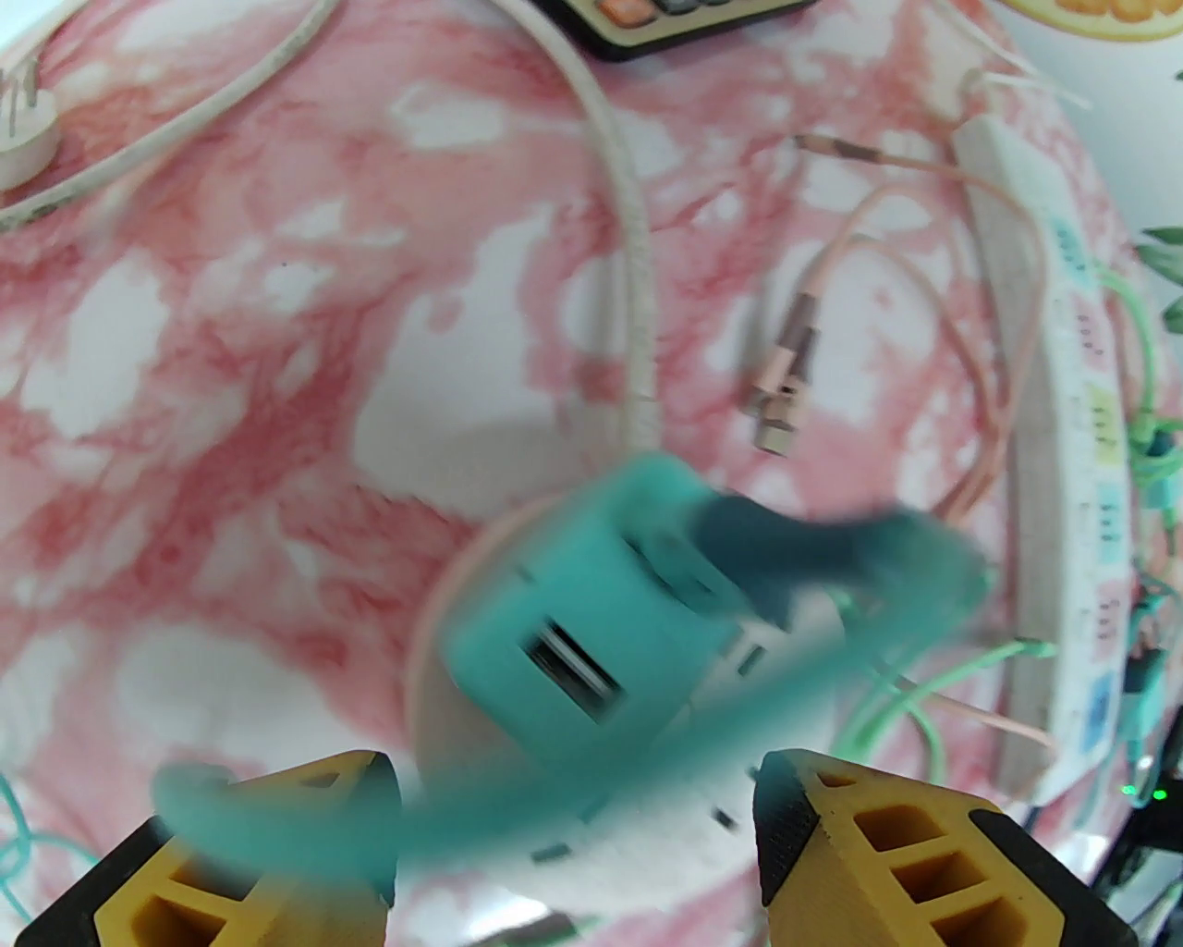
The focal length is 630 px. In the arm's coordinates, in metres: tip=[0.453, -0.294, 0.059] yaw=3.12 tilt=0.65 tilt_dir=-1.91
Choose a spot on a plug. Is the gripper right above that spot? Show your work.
Plug: pixel (572, 619)
Going straight down, the gripper lands at: (489, 699)
Offset right in the image: about -0.003 m
Offset up in the image: about 0.026 m
Image right, in the arm's axes = (cos(yaw), sin(yaw)) = (cos(3.12), sin(3.12)) = (-1.000, 0.022)
Image up, in the arm's axes = (-sin(yaw), cos(yaw)) = (-0.022, -1.000)
Move = offset right * image right + offset up * image up = -0.003 * (-1.000, 0.022) + 0.026 * (-0.022, -1.000) = (0.002, -0.026) m
New position = tip + move = (0.453, -0.294) + (0.002, -0.026) = (0.455, -0.320) m
Length of the move = sqrt(0.002^2 + (-0.026)^2) = 0.026 m
Lined up (within 0.02 m)? 0.026 >= 0.02, so no
